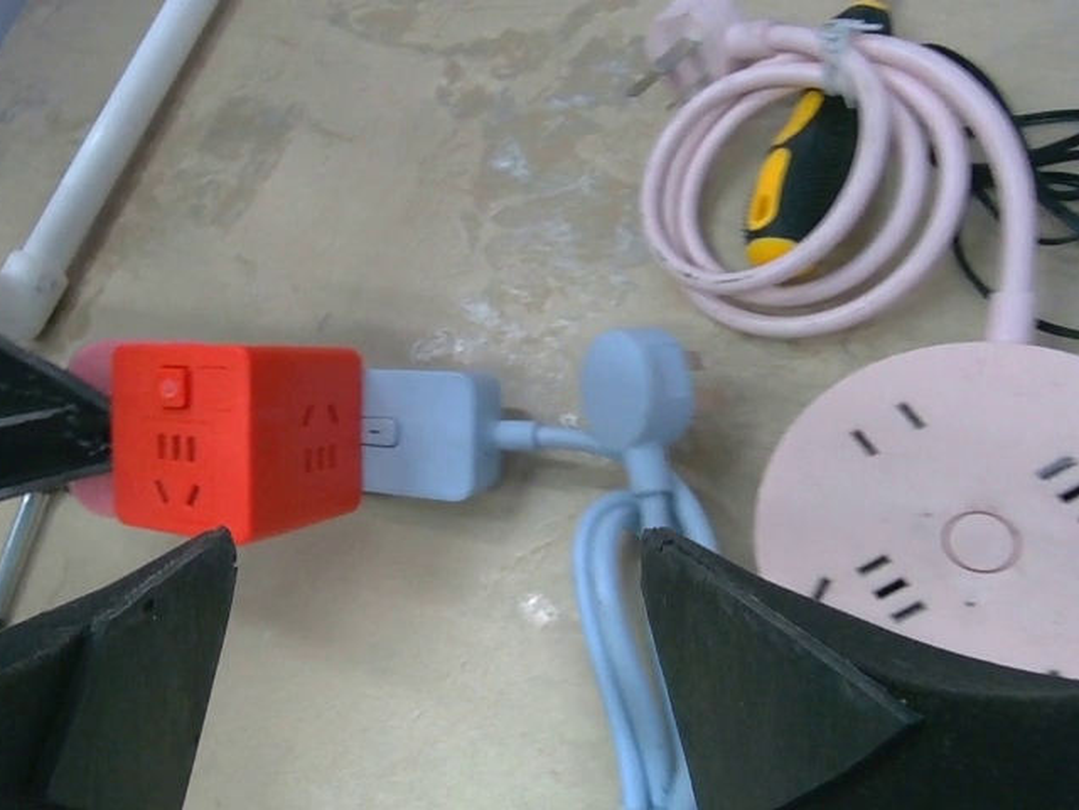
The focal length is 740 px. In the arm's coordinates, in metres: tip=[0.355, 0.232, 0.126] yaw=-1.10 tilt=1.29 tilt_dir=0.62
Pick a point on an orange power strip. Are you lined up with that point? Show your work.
Orange power strip: at (231, 414)
Going straight down, the gripper lands at: (573, 614)
Gap right in the picture ≈ -0.074 m
Gap up in the picture ≈ 0.050 m
Picture right, in the arm's axes = (cos(yaw), sin(yaw)) = (cos(-1.10), sin(-1.10)) = (0.454, -0.891)
Picture up, in the arm's axes = (-sin(yaw), cos(yaw)) = (0.891, 0.454)
Move = gap right × picture right + gap up × picture up = -0.074 × (0.454, -0.891) + 0.050 × (0.891, 0.454) = (0.011, 0.089) m
Target = tip + move = (0.355, 0.232) + (0.011, 0.089) = (0.366, 0.321) m
Length of the move = √(0.011² + 0.089²) = 0.090 m
Lined up (within 0.02 m)? 0.090 ≥ 0.02, so no
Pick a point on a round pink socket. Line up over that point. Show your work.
Round pink socket: at (93, 361)
Going straight down, the gripper lands at: (573, 614)
Gap right in the picture ≈ -0.145 m
Gap up in the picture ≈ 0.086 m
Picture right, in the arm's axes = (cos(yaw), sin(yaw)) = (cos(-1.10), sin(-1.10)) = (0.454, -0.891)
Picture up, in the arm's axes = (-sin(yaw), cos(yaw)) = (0.891, 0.454)
Move = gap right × picture right + gap up × picture up = -0.145 × (0.454, -0.891) + 0.086 × (0.891, 0.454) = (0.011, 0.168) m
Target = tip + move = (0.355, 0.232) + (0.011, 0.168) = (0.366, 0.400) m
Length of the move = √(0.011² + 0.168²) = 0.168 m
Already lined up (within 0.02 m)? 0.168 ≥ 0.02, so no
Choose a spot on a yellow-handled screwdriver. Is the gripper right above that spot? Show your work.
Yellow-handled screwdriver: at (803, 176)
Going straight down, the gripper lands at: (573, 614)
Gap right in the picture ≈ 0.088 m
Gap up in the picture ≈ 0.121 m
Picture right, in the arm's axes = (cos(yaw), sin(yaw)) = (cos(-1.10), sin(-1.10)) = (0.454, -0.891)
Picture up, in the arm's axes = (-sin(yaw), cos(yaw)) = (0.891, 0.454)
Move = gap right × picture right + gap up × picture up = 0.088 × (0.454, -0.891) + 0.121 × (0.891, 0.454) = (0.148, -0.023) m
Target = tip + move = (0.355, 0.232) + (0.148, -0.023) = (0.503, 0.209) m
Length of the move = √(0.148² + (-0.023)²) = 0.150 m
Lined up (within 0.02 m)? 0.150 ≥ 0.02, so no
